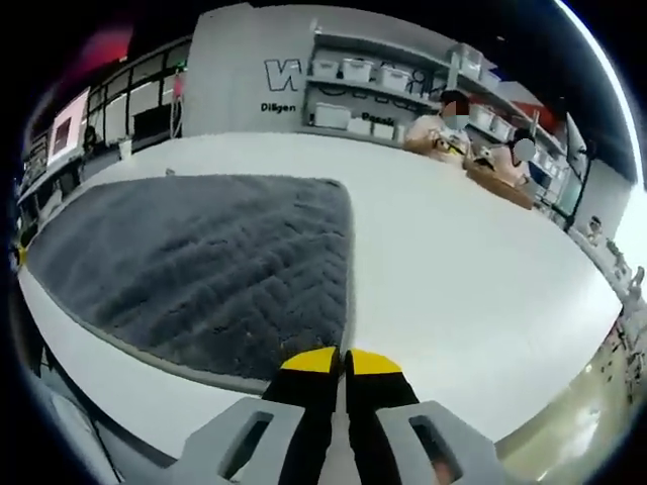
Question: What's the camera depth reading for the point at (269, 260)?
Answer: 6.9 inches

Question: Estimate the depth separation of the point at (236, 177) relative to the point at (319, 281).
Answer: 6.6 inches

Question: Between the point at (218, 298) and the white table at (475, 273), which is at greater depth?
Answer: the white table at (475, 273)

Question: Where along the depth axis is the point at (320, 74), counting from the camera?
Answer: 65.6 inches

